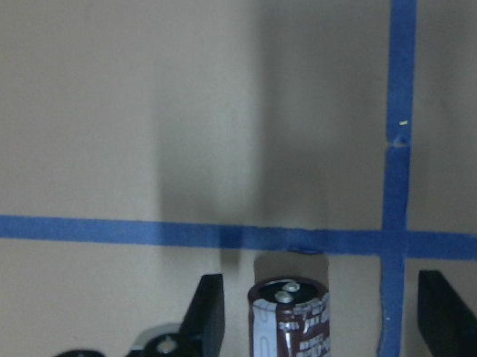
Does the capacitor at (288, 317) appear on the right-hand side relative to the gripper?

No.

